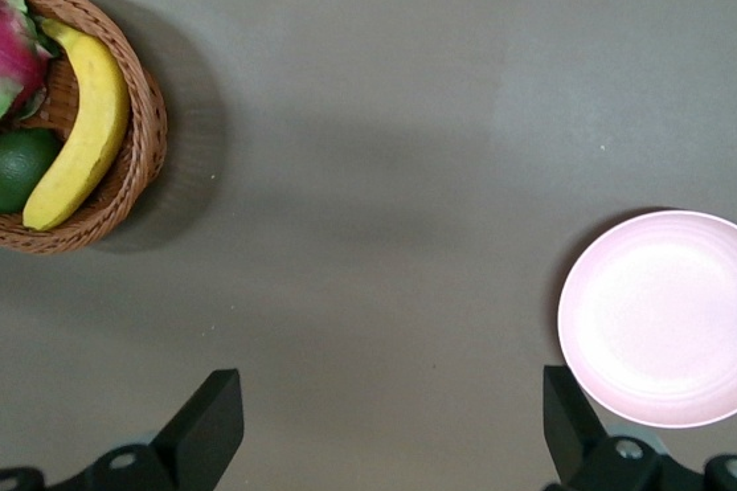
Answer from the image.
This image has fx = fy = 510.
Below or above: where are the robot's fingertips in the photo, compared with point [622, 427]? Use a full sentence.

In the photo, the robot's fingertips are above point [622, 427].

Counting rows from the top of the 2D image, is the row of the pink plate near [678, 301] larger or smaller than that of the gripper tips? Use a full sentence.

The row number is smaller for the pink plate near [678, 301].

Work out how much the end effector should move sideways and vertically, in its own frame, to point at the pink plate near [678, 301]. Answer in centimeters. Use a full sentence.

Aligning the claw with the pink plate near [678, 301] in gripper coordinates takes 24.1 cm right and 7.4 cm down.

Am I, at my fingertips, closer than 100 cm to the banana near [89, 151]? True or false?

True.

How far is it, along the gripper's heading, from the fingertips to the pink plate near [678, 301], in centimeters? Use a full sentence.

The pink plate near [678, 301] lies ahead of the gripper tips, along the gripper axis, by 28.7 cm.

